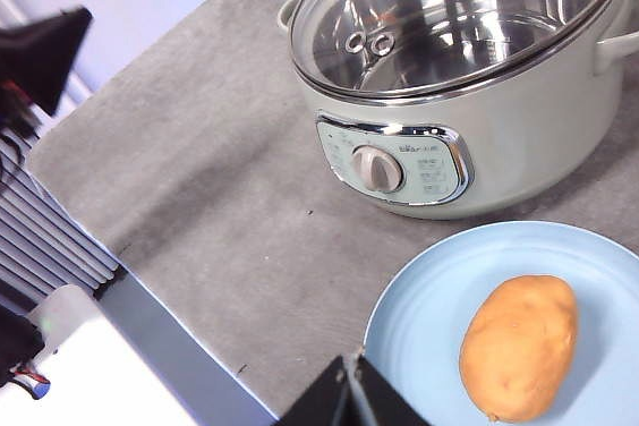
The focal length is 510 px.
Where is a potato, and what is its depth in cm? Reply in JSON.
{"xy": [518, 346], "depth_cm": 28.7}
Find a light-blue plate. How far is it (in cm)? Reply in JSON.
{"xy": [621, 416], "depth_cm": 30.3}
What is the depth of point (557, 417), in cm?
31.4
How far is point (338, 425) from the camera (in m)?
0.103
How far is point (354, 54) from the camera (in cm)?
43.5
